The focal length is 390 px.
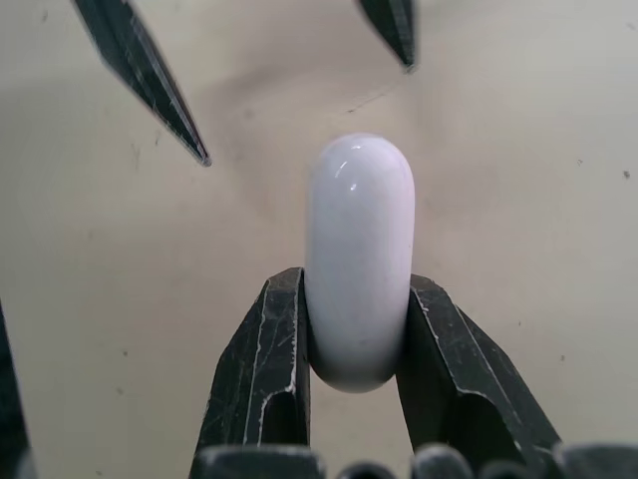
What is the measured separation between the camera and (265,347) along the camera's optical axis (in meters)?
0.06

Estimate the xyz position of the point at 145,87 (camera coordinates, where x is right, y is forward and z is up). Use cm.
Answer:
(-5.2, 11.4, 4.5)

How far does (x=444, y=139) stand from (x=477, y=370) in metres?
0.13

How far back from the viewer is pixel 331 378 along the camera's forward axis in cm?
7.6

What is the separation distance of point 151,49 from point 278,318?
0.311ft

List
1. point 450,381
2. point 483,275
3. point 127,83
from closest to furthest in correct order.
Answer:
point 450,381 < point 127,83 < point 483,275

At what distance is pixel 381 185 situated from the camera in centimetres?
7.1

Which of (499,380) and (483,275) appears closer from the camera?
(499,380)

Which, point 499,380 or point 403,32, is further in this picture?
point 403,32

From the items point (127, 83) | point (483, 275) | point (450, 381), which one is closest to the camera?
point (450, 381)

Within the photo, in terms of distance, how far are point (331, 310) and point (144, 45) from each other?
3.86 inches

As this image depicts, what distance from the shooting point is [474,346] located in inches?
2.56

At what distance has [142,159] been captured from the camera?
16.8cm

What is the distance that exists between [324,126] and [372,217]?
0.366ft

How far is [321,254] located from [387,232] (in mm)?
13

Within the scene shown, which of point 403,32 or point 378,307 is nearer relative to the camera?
point 378,307

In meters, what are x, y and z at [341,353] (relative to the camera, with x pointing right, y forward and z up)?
(0.004, 0.073, -0.021)

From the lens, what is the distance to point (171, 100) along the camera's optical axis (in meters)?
0.12

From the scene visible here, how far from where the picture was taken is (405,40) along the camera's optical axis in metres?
0.13

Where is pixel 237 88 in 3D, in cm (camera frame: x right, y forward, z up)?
(-3.8, 17.7, 7.0)

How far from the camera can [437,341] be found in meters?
0.07

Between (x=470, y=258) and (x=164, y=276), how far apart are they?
12.0 centimetres

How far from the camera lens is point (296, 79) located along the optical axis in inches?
6.98
